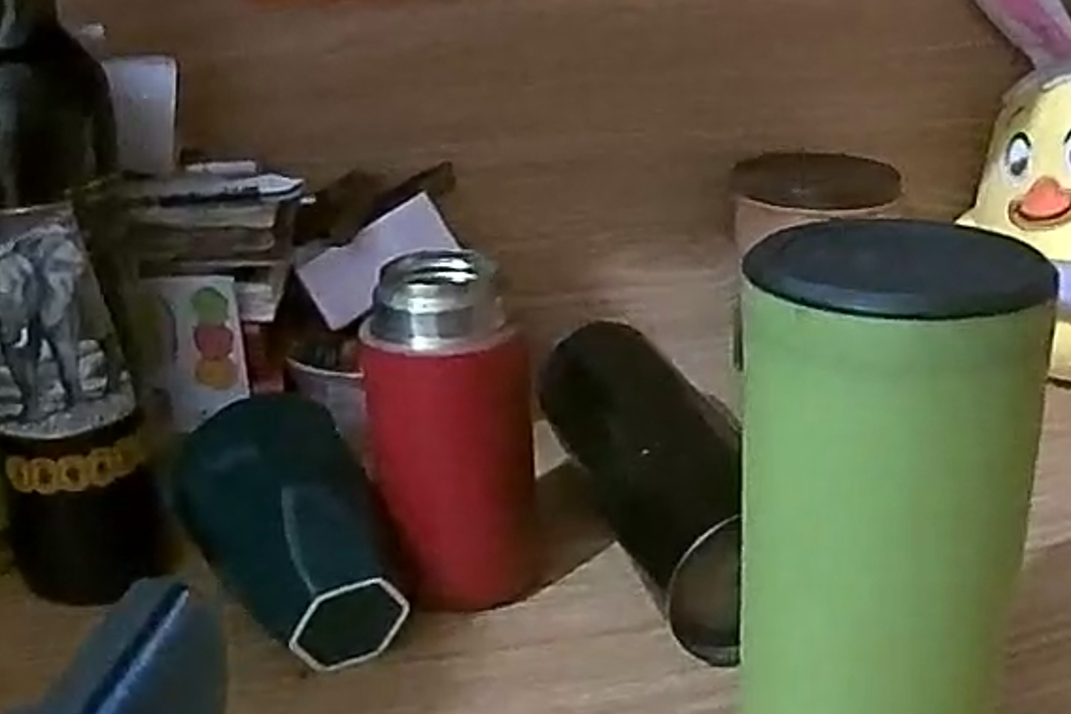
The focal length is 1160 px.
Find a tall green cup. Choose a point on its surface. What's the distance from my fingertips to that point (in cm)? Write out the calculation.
Where the fingertips would meet: pixel (700, 568), depth ≈ 13.1 cm
Tall green cup: pixel (896, 348), depth ≈ 20.9 cm
Forward = object depth - fingertip depth = 20.9 - 13.1 = 7.8 cm
Right of the fingertips ≈ 3.5 cm
Down from the fingertips ≈ -2.0 cm
Straight-line distance = sqrt(forward^2 + right^2 + down^2) = sqrt(7.8^2 + 3.5^2 + (-2.0)^2) = 8.8 cm
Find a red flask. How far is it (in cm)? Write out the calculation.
Location: (444, 357)
Edge pixels: (368, 434), (530, 427)
Size in the image = sqrt((530 - 368)^2 + (434 - 427)^2) = 162 px
Real size ≈ 5.8 cm
Depth = focal length * real size / size in the image = 1160 * 5.8 / 162 = 41.5 cm
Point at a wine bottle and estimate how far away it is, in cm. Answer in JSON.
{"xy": [25, 110], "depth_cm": 35.1}
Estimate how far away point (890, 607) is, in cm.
22.7
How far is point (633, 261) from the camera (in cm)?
64.4
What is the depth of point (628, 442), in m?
0.439
